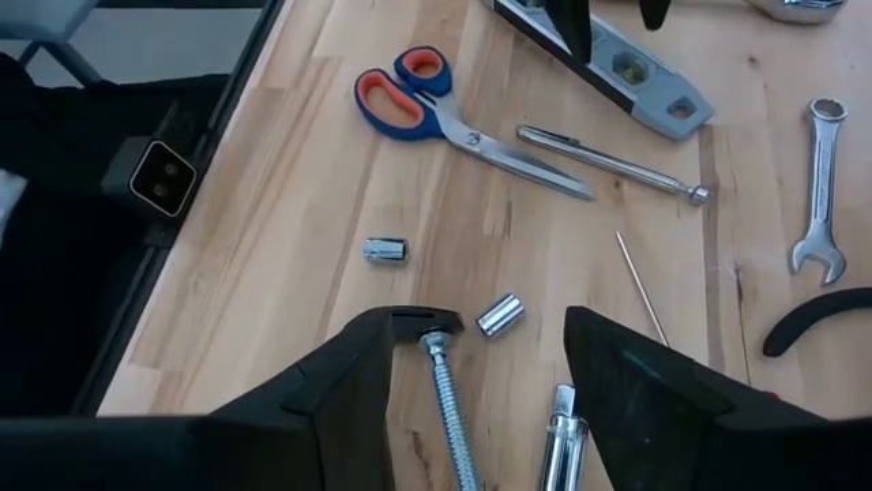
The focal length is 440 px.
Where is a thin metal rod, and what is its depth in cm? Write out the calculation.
Location: (608, 162)
Endpoints: (518, 129), (708, 198)
Span in pixels = sqrt((708 - 518)**2 + (198 - 129)**2) = 202 px
True span ~ 12.9 cm
Distance = focal length * true span / span in pixels = 440 * 12.9 / 202 = 28.1 cm
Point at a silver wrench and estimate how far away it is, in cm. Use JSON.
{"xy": [818, 191], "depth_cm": 26.3}
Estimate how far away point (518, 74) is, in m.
0.34
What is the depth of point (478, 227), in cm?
29.3
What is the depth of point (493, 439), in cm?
23.8
